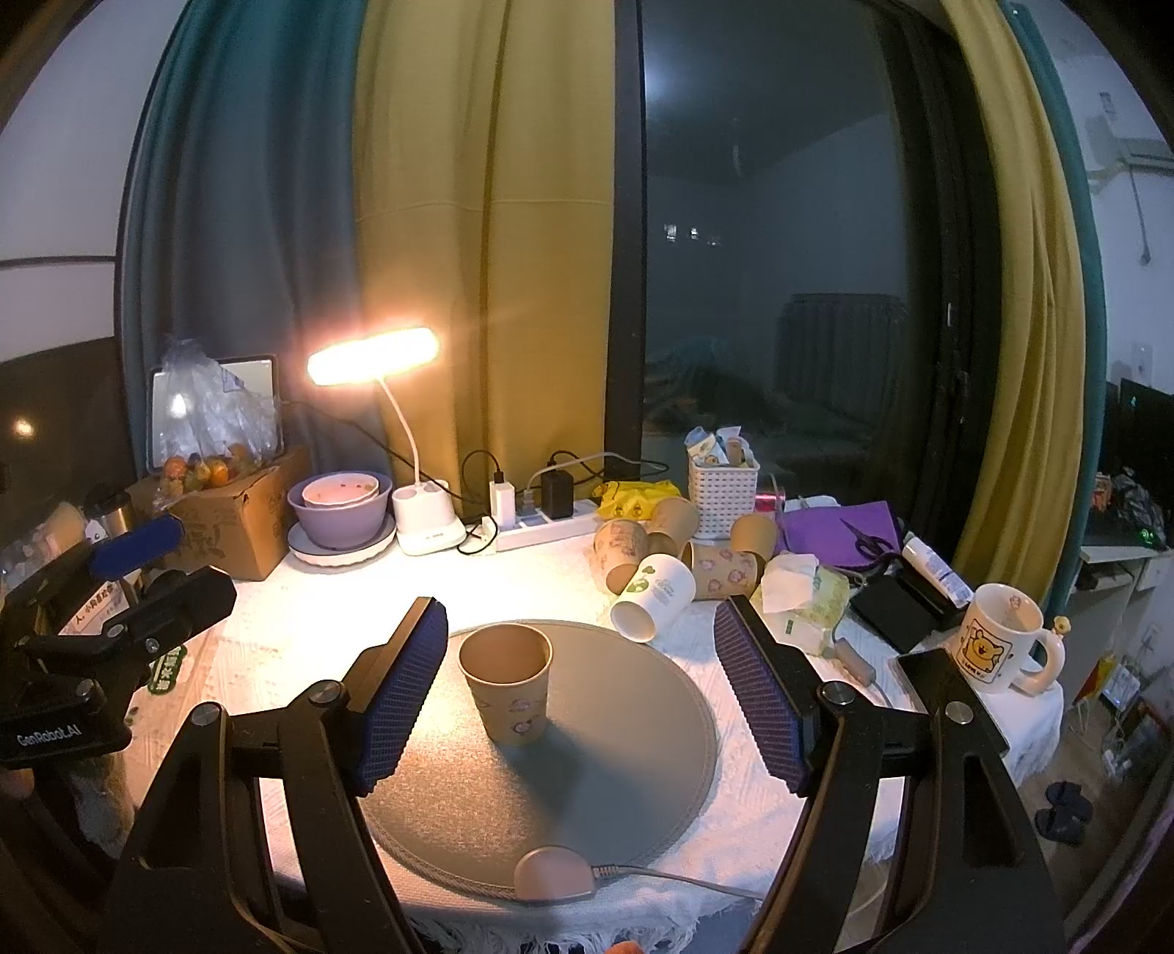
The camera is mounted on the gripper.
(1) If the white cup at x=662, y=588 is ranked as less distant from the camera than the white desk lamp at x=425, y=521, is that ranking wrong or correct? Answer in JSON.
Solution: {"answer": "correct"}
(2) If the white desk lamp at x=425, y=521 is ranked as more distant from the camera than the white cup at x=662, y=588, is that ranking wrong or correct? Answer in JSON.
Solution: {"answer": "correct"}
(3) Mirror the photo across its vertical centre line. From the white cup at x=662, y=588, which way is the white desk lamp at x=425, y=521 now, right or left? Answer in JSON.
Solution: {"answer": "right"}
